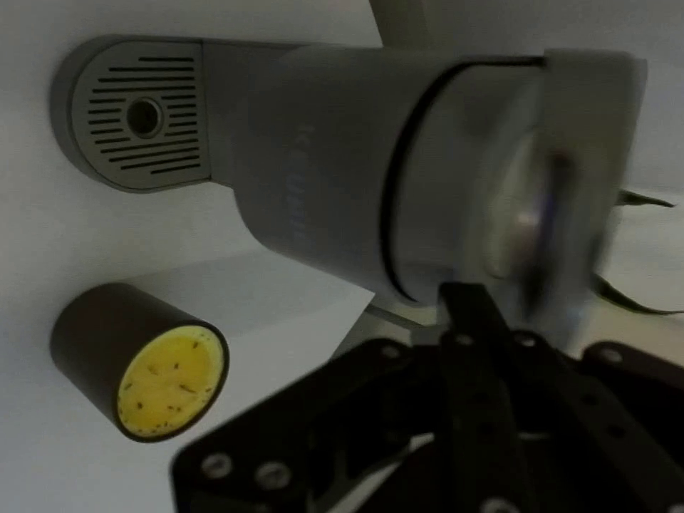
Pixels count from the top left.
- Estimate the distance between the camera and the point at (265, 368). Give it in centimeters. Roughly is fine. Digits only.
= 59
- What's the length of the vector from the point at (82, 432) to the point at (379, 471)? Give it in centimeters. Roughly is fine. Digits only.
= 41
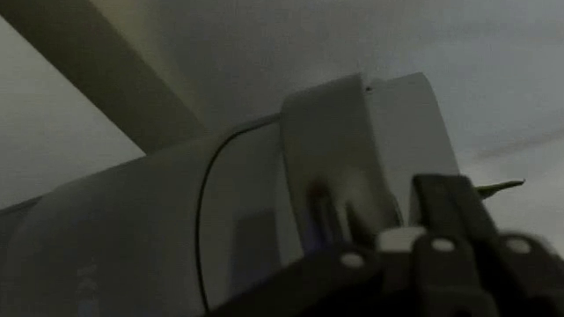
- Estimate the distance between the camera and the point at (89, 296). Give it in centimeters. Roughly is fine. Digits only.
= 23
- What's the length of the vector from the point at (89, 296) to the point at (440, 49)? Give it in centimeters. Roughly is fine. Digits only.
= 60
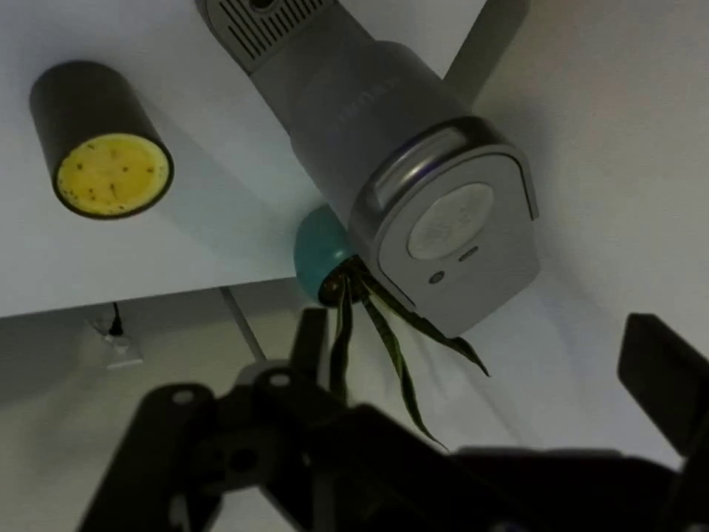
- Estimate the distance between the camera and the point at (308, 227). Give it in centimeters. Roughly is fine. Digits only.
= 75
- What's the length of the vector from the black plug seen at (117, 324) to the white outlet seen at (124, 355)? Give it in centimeters. Roughly is fine. Digits only.
= 7
